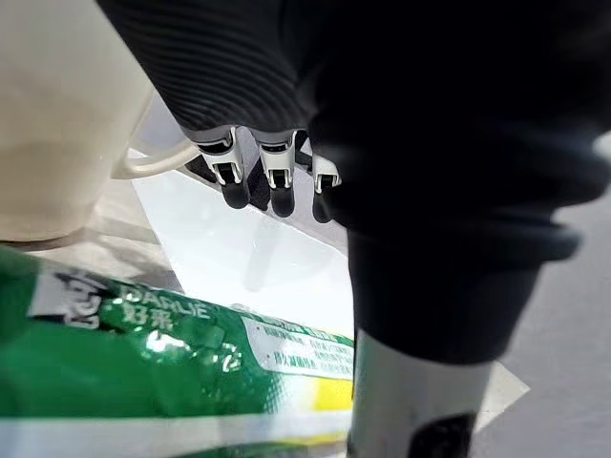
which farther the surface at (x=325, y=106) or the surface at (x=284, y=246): the surface at (x=284, y=246)
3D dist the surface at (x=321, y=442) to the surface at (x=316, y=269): 48.0 centimeters
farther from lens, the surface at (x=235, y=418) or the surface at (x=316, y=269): the surface at (x=316, y=269)
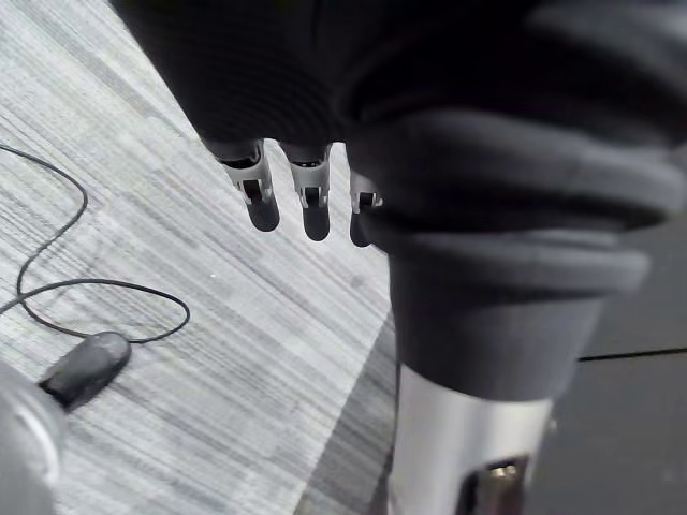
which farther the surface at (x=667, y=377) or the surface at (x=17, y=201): the surface at (x=17, y=201)
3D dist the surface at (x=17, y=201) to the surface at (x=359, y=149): 64.2 centimeters
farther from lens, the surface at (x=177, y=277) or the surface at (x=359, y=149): the surface at (x=177, y=277)
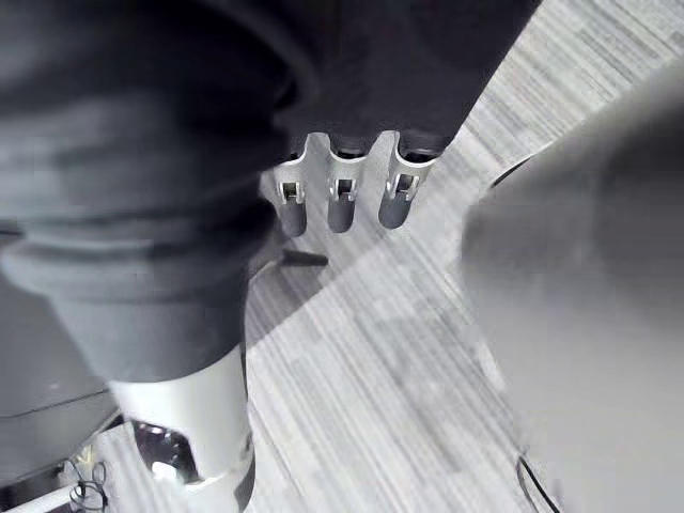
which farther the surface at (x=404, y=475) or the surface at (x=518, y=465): the surface at (x=404, y=475)
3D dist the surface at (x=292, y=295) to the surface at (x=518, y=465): 54.2 centimeters
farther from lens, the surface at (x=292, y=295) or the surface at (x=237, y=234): the surface at (x=292, y=295)
